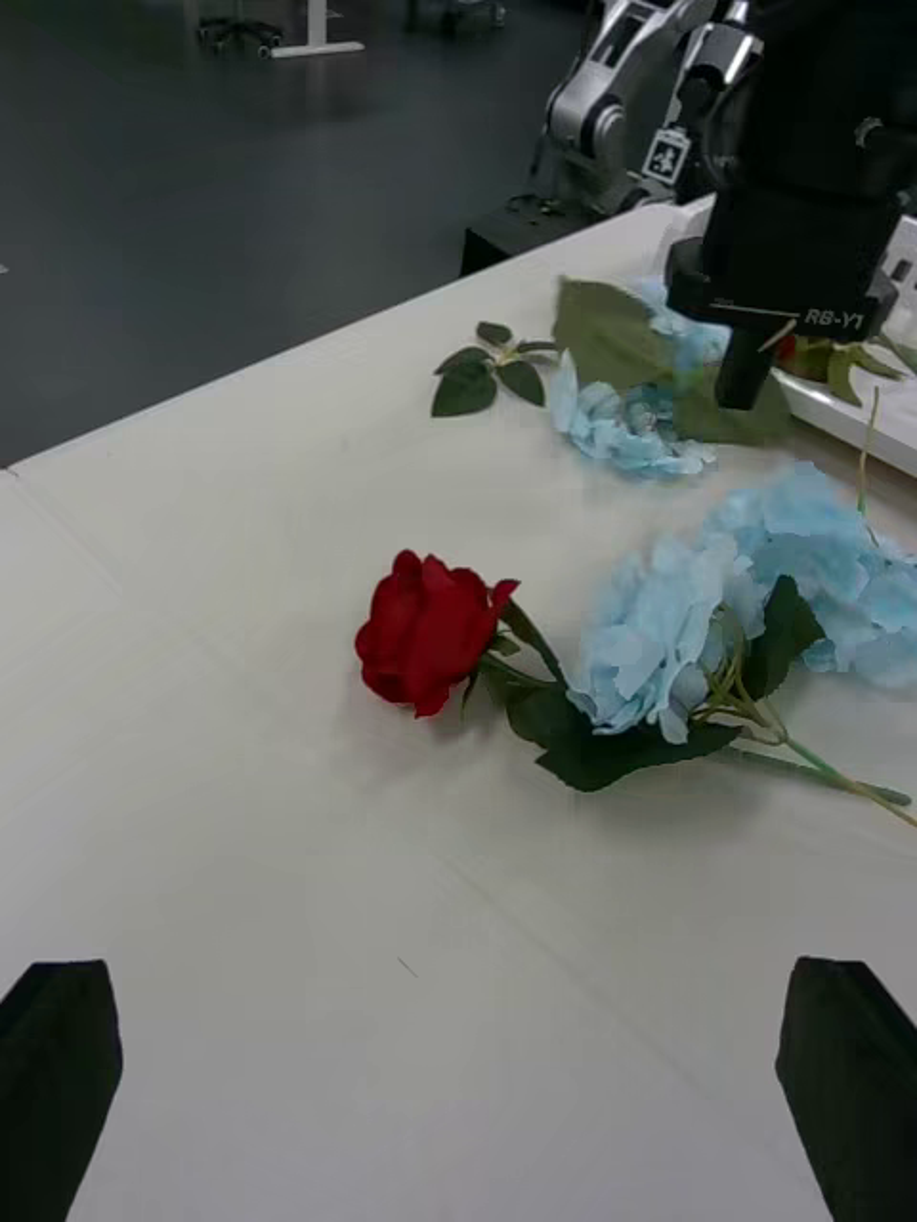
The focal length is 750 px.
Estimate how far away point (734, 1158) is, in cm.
29.1
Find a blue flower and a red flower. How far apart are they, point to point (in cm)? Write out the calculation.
Blue flower: pixel (640, 430), depth ≈ 59.0 cm
Red flower: pixel (419, 634), depth ≈ 36.6 cm
Gap in the image plane ≈ 22.5 cm
Depth gap = 59.0 - 36.6 = 22.4 cm
Distance = sqrt(gap in the image plane^2 + depth gap^2) = sqrt(22.5^2 + 22.4^2) = 31.7 cm
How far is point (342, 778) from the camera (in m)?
0.376
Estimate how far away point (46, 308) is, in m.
2.099
